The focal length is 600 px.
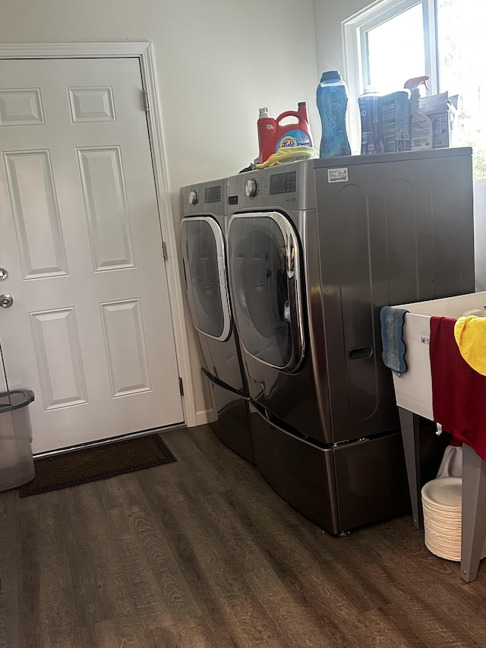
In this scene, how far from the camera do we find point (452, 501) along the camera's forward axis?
6.18 feet

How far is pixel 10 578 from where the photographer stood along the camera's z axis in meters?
2.07

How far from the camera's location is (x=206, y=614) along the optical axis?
5.90 ft

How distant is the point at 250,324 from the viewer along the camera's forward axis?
2.33 m

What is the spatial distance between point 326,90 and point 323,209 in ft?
1.84

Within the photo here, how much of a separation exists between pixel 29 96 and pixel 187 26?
85 cm

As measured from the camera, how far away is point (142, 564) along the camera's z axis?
2.08 m

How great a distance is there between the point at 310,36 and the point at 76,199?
1.50 m

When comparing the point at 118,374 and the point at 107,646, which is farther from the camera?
the point at 118,374

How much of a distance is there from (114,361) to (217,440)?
26.5 inches

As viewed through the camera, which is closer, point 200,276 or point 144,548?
point 144,548

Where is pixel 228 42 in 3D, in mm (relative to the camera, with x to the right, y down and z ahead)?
(-71, -1426, 3059)

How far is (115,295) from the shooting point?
10.1 ft

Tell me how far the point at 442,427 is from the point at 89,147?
2106 millimetres

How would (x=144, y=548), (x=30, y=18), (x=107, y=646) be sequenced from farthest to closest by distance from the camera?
(x=30, y=18), (x=144, y=548), (x=107, y=646)

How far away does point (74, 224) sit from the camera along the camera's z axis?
297 cm

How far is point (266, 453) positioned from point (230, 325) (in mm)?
554

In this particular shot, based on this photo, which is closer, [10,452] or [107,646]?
[107,646]

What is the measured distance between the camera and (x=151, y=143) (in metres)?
3.03

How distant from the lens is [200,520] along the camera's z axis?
2.34 metres

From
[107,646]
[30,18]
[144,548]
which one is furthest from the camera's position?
[30,18]

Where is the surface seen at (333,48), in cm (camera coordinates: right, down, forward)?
(46, -139, 305)

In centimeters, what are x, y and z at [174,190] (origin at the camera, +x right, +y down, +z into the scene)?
(-35, -69, 310)
